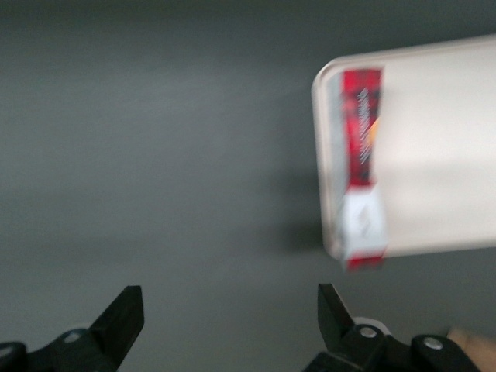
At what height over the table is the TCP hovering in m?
0.269

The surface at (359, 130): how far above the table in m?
0.073

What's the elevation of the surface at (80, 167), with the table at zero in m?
0.000

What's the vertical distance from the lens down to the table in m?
0.420

